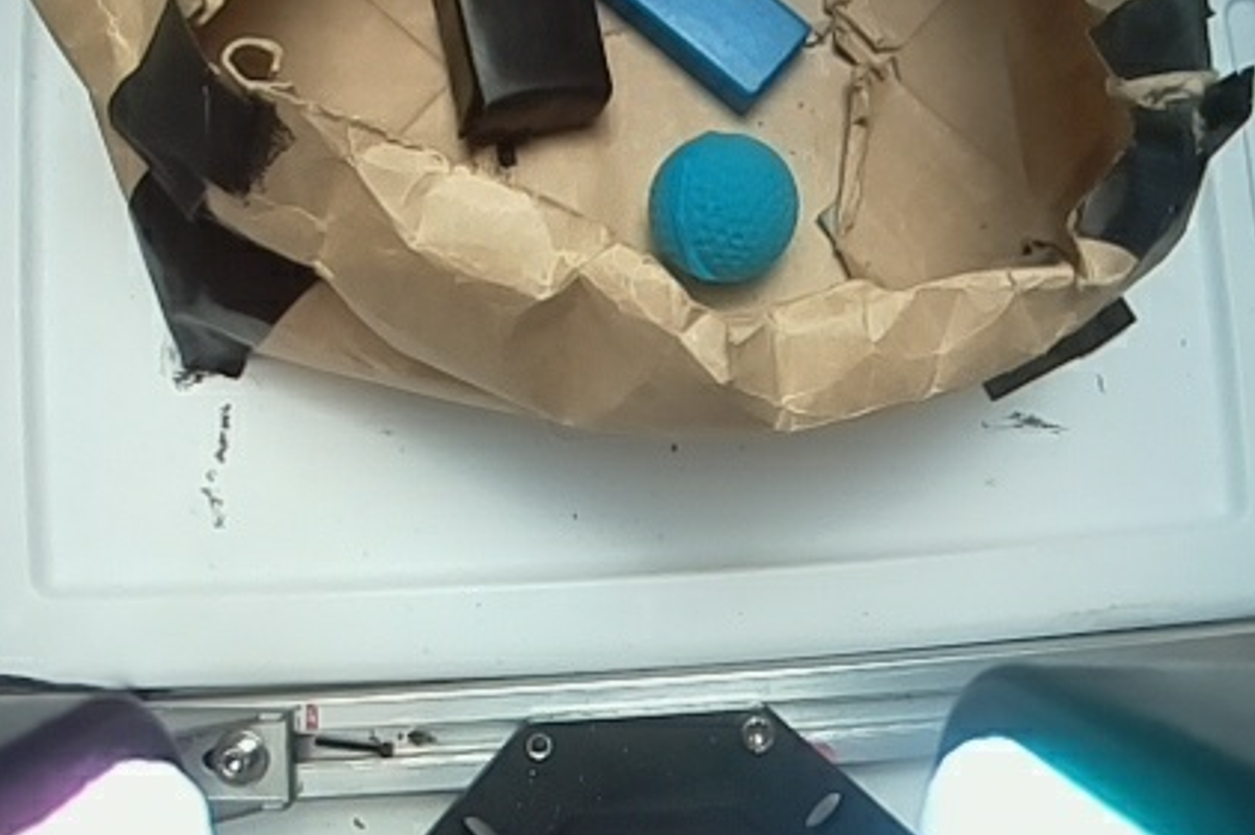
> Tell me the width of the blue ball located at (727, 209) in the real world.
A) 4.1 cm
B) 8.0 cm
A
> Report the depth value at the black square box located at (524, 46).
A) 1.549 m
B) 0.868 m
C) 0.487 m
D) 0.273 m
D
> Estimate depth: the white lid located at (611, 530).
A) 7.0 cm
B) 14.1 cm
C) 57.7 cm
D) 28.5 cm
D
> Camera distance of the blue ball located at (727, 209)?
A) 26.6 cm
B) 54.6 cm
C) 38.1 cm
A
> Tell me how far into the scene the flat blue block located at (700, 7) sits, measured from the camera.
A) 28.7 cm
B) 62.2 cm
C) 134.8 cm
A
